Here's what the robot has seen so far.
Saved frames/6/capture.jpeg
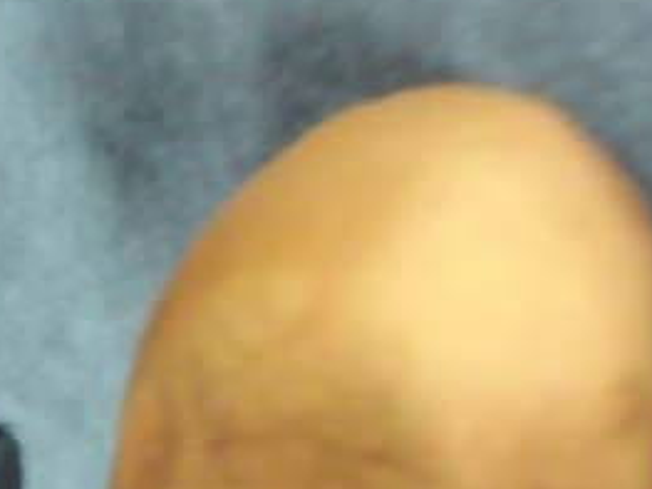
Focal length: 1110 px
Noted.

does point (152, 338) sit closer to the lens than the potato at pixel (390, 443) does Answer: No
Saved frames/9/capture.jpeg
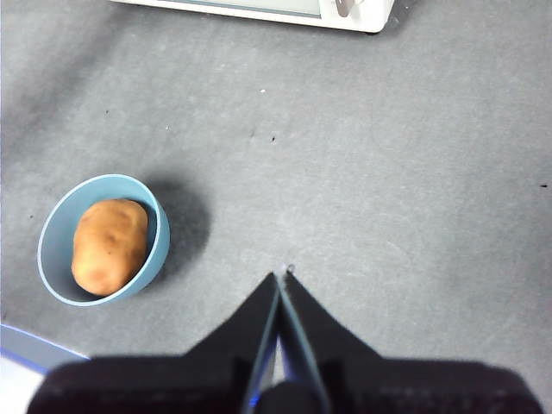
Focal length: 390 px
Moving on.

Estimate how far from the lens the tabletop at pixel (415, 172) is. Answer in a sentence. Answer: It's roughly 35.8 cm from the lens.
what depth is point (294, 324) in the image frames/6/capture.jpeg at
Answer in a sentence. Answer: It's about 10.1 cm away.
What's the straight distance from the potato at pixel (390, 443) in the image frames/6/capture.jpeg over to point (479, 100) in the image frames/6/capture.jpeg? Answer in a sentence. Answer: It's about 4.1 cm.
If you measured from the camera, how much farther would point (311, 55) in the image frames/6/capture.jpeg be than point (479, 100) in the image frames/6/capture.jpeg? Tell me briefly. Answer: Estimated 3.4 cm.
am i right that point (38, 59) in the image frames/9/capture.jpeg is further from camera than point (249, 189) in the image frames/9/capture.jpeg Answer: Yes
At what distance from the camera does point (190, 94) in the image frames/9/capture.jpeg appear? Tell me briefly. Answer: Somewhere near 44.9 cm.
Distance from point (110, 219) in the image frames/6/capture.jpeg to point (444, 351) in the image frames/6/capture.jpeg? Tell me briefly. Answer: Roughly 8.0 cm in a straight line.
